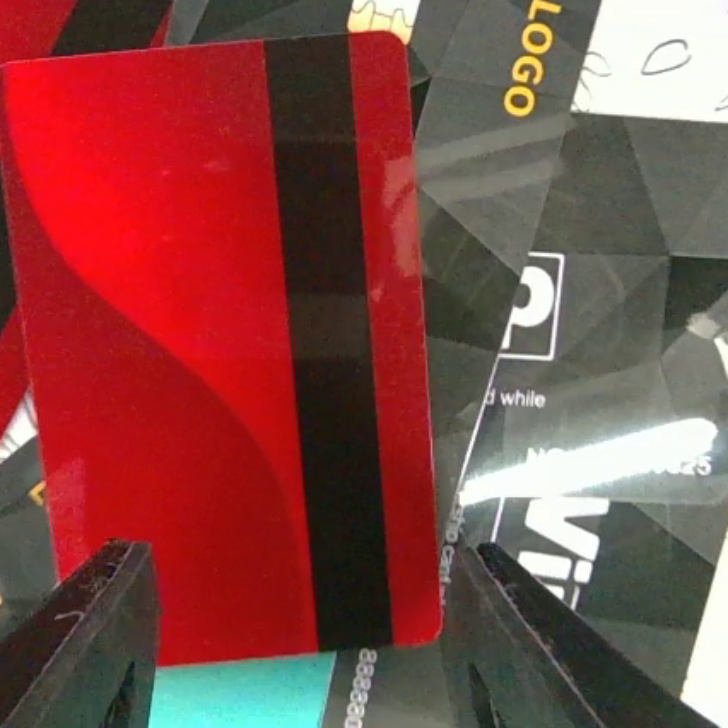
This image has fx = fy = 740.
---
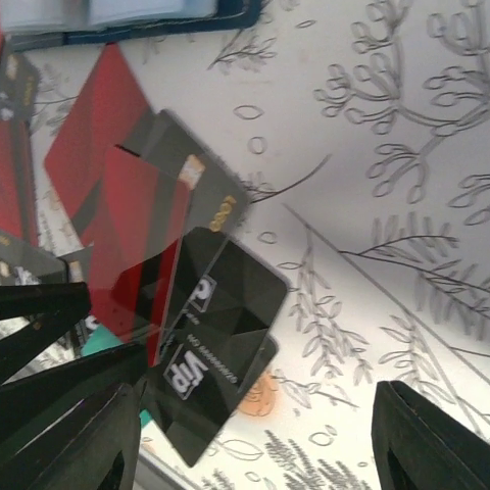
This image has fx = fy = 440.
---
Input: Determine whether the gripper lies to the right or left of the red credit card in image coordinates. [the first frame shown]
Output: Right
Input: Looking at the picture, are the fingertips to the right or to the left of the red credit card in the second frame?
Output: Right
